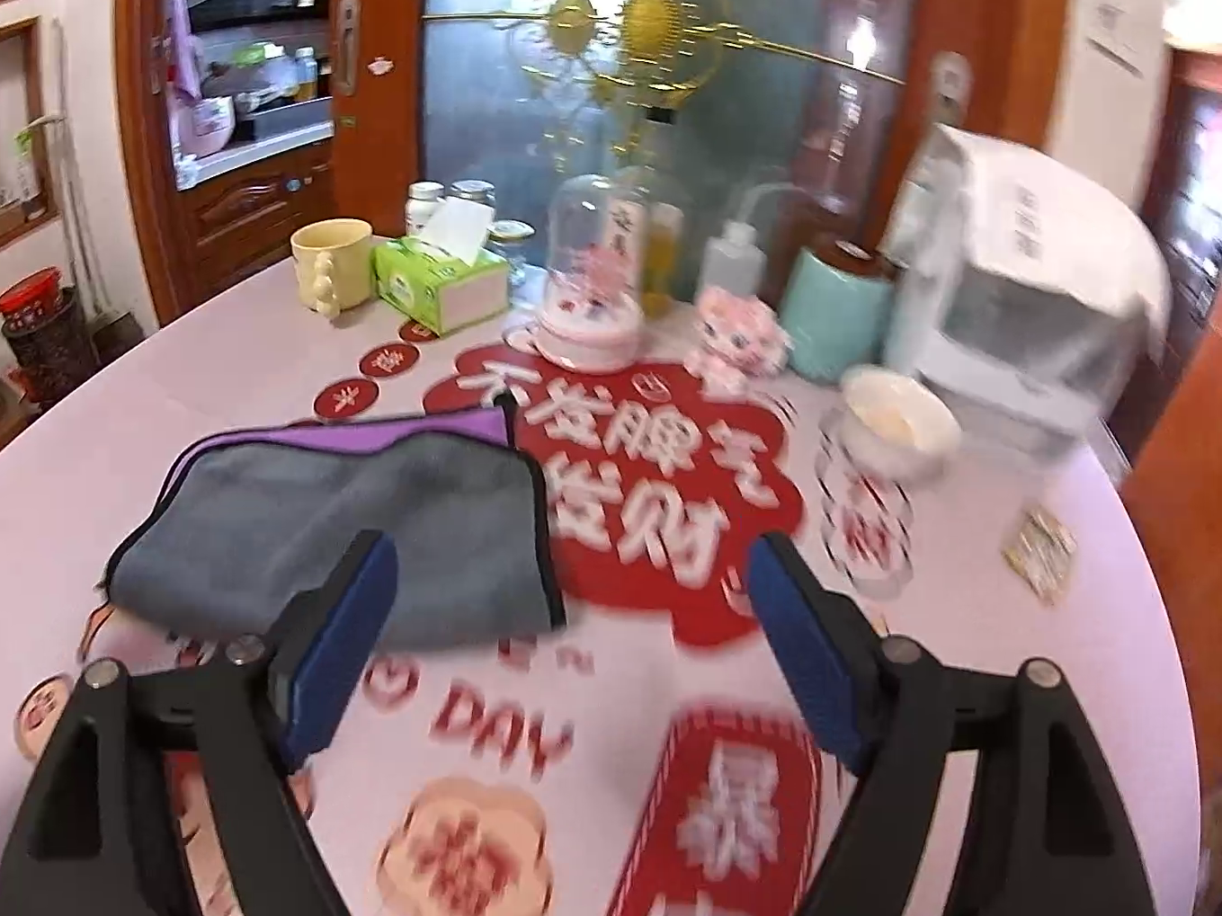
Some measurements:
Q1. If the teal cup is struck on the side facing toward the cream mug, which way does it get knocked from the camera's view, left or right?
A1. Right

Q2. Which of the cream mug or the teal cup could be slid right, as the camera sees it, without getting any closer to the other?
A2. The teal cup

